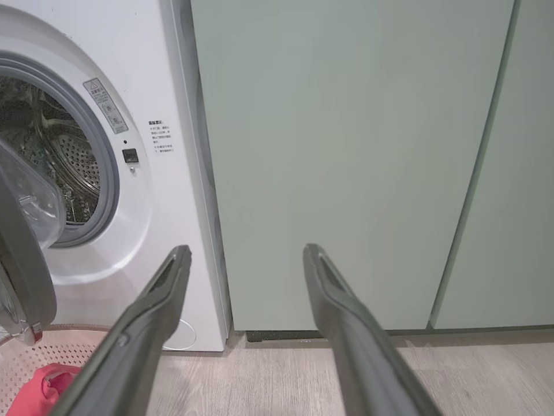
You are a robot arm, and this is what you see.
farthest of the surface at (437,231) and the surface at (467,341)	the surface at (467,341)
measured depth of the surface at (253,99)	0.428 m
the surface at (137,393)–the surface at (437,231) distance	0.570 m
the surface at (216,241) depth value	0.538 m
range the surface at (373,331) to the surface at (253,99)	0.407 m
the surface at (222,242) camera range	0.521 m
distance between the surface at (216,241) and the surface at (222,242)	0.022 m
